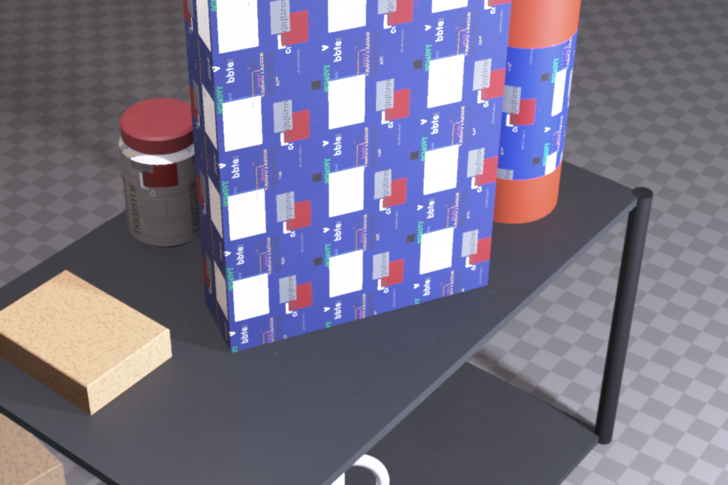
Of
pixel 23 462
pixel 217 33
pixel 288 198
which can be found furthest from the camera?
pixel 23 462

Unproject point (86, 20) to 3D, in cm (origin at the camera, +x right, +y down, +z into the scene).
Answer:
(-37.2, -29.8, 185.3)

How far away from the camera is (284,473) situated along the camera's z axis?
0.835 metres

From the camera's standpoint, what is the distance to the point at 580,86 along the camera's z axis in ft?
5.676

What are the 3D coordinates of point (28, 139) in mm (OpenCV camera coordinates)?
(-394, -122, 1620)

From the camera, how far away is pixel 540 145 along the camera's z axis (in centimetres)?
100.3

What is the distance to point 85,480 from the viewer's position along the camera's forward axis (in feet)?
3.908

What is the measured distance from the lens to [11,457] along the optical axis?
1.141 metres

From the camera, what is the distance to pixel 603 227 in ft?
3.409

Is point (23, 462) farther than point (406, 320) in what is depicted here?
Yes

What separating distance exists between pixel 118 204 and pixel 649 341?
1.940 ft

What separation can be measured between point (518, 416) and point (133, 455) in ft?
1.614

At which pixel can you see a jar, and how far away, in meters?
[159, 172], 0.966 meters

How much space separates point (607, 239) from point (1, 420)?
663mm

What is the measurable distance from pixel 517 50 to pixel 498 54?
9.1cm

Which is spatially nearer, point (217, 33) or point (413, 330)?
point (217, 33)

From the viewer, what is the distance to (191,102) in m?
0.860

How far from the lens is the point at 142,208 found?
98.9 centimetres
